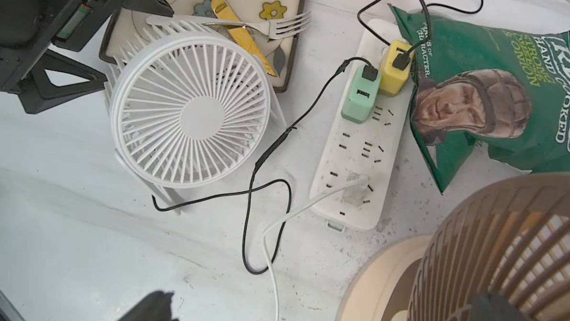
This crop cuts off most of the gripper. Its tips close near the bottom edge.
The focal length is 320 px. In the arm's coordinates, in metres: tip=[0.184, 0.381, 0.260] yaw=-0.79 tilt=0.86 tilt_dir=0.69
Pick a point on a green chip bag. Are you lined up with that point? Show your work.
Green chip bag: pixel (489, 94)
Where the gripper would land if it went straight down: (301, 280)
Gap right in the picture ≈ 0.173 m
Gap up in the picture ≈ 0.158 m
Picture right, in the arm's axes = (cos(yaw), sin(yaw)) = (cos(-0.79), sin(-0.79)) = (0.704, -0.710)
Picture up, in the arm's axes = (-sin(yaw), cos(yaw)) = (0.710, 0.704)
Move = gap right × picture right + gap up × picture up = 0.173 × (0.704, -0.710) + 0.158 × (0.710, 0.704) = (0.234, -0.012) m
New position = tip + move = (0.184, 0.381) + (0.234, -0.012) = (0.418, 0.369) m
Distance to move = √(0.234² + (-0.012)²) = 0.234 m
Lined up (within 0.02 m)? 0.234 ≥ 0.02, so no
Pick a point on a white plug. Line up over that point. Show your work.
White plug: pixel (356, 192)
Where the gripper would land if it went straight down: (301, 280)
Gap right in the picture ≈ 0.050 m
Gap up in the picture ≈ 0.076 m
Picture right, in the arm's axes = (cos(yaw), sin(yaw)) = (cos(-0.79), sin(-0.79)) = (0.704, -0.710)
Picture up, in the arm's axes = (-sin(yaw), cos(yaw)) = (0.710, 0.704)
Move = gap right × picture right + gap up × picture up = 0.050 × (0.704, -0.710) + 0.076 × (0.710, 0.704) = (0.089, 0.018) m
New position = tip + move = (0.184, 0.381) + (0.089, 0.018) = (0.273, 0.399) m
Distance to move = √(0.089² + 0.018²) = 0.091 m
Already lined up (within 0.02 m)? 0.091 ≥ 0.02, so no
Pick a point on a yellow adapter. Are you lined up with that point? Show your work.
Yellow adapter: pixel (395, 68)
Where the gripper would land if it went straight down: (301, 280)
Gap right in the picture ≈ 0.085 m
Gap up in the picture ≈ 0.188 m
Picture right, in the arm's axes = (cos(yaw), sin(yaw)) = (cos(-0.79), sin(-0.79)) = (0.704, -0.710)
Picture up, in the arm's axes = (-sin(yaw), cos(yaw)) = (0.710, 0.704)
Move = gap right × picture right + gap up × picture up = 0.085 × (0.704, -0.710) + 0.188 × (0.710, 0.704) = (0.193, 0.072) m
New position = tip + move = (0.184, 0.381) + (0.193, 0.072) = (0.377, 0.453) m
Distance to move = √(0.193² + 0.072²) = 0.206 m
Lined up (within 0.02 m)? 0.206 ≥ 0.02, so no
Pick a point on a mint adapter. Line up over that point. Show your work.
Mint adapter: pixel (360, 94)
Where the gripper would land if it went straight down: (301, 280)
Gap right in the picture ≈ 0.047 m
Gap up in the picture ≈ 0.155 m
Picture right, in the arm's axes = (cos(yaw), sin(yaw)) = (cos(-0.79), sin(-0.79)) = (0.704, -0.710)
Picture up, in the arm's axes = (-sin(yaw), cos(yaw)) = (0.710, 0.704)
Move = gap right × picture right + gap up × picture up = 0.047 × (0.704, -0.710) + 0.155 × (0.710, 0.704) = (0.143, 0.076) m
New position = tip + move = (0.184, 0.381) + (0.143, 0.076) = (0.327, 0.457) m
Distance to move = √(0.143² + 0.076²) = 0.162 m
Already lined up (within 0.02 m)? 0.162 ≥ 0.02, so no
